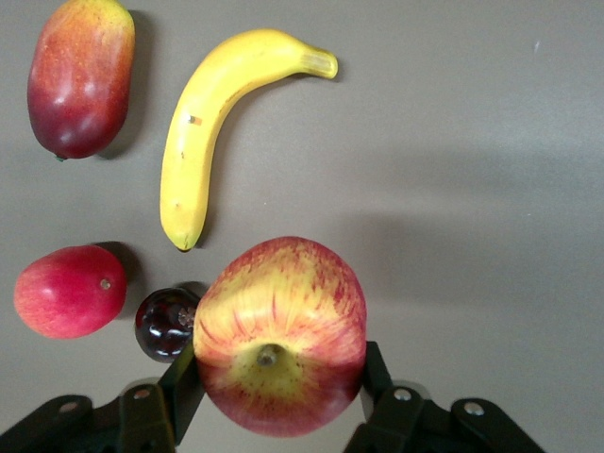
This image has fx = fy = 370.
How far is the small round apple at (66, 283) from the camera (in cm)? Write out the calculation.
True size: about 7.0 cm
Opposite edges: (51, 253), (91, 333)
Apparent size = sqrt((91 - 51)^2 + (333 - 253)^2) = 89 px
Distance from the camera = focal length * true size / apparent size = 370 * 7.0 / 89 = 29.1 cm
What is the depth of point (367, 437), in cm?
8.7
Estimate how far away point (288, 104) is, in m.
0.290
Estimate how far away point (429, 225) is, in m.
0.295
